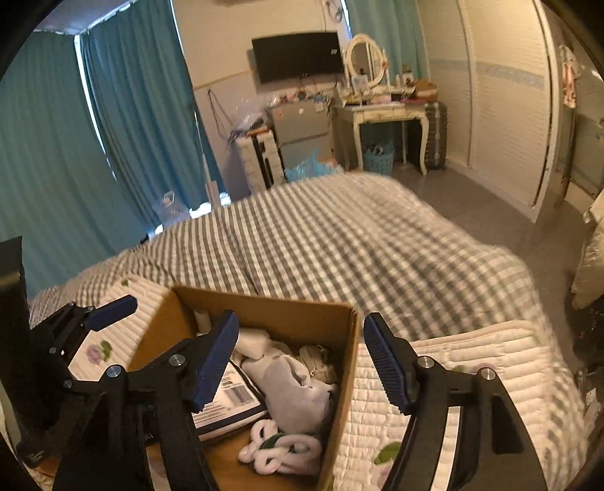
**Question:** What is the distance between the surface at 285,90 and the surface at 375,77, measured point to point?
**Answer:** 0.84 meters

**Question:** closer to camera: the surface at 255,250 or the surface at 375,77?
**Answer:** The surface at 255,250

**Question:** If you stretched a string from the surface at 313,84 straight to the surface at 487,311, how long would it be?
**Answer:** 2.05 meters

